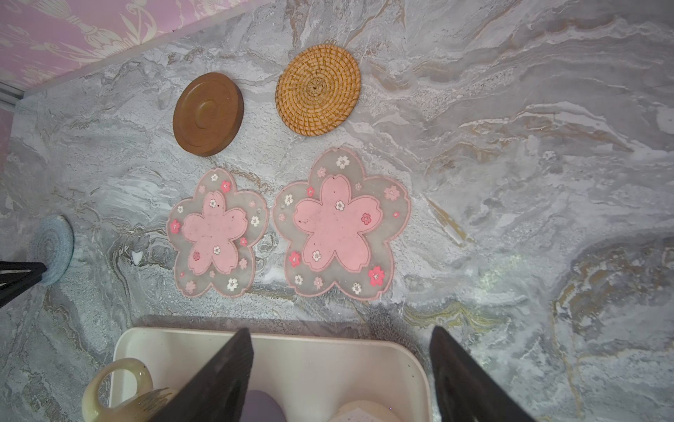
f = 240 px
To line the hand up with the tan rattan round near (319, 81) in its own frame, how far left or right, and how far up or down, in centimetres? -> left 1.9 cm / up 8.4 cm
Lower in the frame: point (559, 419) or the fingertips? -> point (559, 419)
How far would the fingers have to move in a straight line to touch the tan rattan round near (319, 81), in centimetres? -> 26.8 cm
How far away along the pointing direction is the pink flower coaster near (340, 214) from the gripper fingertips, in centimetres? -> 16.3 cm
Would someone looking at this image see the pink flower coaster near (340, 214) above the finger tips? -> yes
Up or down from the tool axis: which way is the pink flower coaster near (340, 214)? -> down
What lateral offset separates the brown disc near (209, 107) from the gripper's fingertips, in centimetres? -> left 17.4 cm
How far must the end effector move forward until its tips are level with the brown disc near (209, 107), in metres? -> 0.288 m
